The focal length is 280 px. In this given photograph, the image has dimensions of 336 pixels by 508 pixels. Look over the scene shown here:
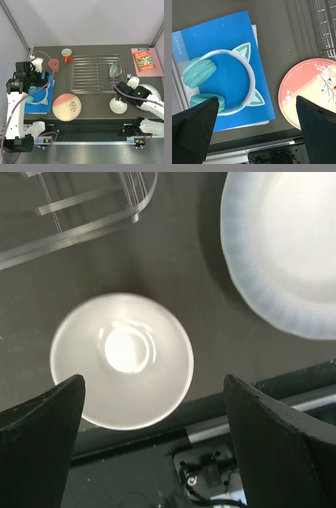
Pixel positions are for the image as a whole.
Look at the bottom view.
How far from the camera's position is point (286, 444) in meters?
0.077

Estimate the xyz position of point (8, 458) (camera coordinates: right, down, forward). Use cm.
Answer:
(-4.2, 3.1, 7.1)

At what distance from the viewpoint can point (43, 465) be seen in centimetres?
9.2

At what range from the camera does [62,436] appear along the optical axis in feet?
0.361

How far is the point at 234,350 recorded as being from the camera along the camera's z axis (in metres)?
0.289

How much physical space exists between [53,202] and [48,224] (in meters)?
0.020

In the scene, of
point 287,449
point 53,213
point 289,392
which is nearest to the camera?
point 287,449

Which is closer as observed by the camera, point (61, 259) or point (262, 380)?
point (61, 259)

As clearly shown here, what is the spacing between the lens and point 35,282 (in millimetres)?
260

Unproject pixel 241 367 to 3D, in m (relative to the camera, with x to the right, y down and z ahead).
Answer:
(0.078, 0.029, 0.294)

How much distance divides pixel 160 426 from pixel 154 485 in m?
0.069

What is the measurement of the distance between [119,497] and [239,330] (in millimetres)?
236

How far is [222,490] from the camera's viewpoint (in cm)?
31.7

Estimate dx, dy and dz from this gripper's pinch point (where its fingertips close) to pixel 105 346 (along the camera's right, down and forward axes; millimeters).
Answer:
(-55, -15, 124)

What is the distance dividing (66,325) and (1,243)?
0.348ft

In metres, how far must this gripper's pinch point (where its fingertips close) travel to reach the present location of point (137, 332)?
0.128

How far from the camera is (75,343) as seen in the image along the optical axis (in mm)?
251

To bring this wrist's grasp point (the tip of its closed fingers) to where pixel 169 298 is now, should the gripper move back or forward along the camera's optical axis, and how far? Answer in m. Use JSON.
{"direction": "forward", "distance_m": 0.123}

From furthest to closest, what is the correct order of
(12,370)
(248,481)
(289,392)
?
(289,392), (12,370), (248,481)

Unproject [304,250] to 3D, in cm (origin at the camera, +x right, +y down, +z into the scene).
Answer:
(12.7, -8.4, 25.9)

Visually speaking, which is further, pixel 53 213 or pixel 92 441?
pixel 92 441

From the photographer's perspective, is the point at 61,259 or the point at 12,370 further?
the point at 12,370

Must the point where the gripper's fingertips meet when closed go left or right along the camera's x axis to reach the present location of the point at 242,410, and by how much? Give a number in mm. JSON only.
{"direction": "right", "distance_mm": 39}

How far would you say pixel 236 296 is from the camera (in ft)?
0.905

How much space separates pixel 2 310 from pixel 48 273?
5.9cm

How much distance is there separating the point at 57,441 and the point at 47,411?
0.68 inches

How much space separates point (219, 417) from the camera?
1.032 ft
